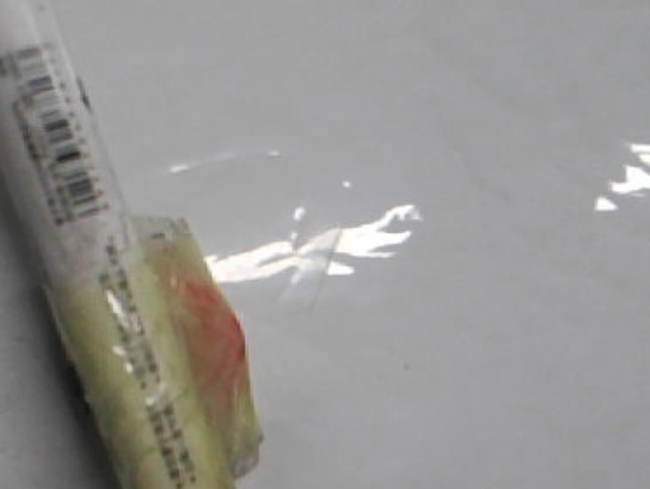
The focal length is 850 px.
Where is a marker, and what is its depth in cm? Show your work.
Location: (110, 307)
Edge pixels: (71, 357), (171, 317)
Span in pixels = √((171 − 71)² + (357 − 317)²) = 108 px
True span ≈ 1.7 cm
Distance = focal length × true span / span in pixels = 850 × 1.7 / 108 = 13.4 cm
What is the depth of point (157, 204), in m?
0.155
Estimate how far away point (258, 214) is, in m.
0.158
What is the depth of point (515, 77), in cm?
16.3
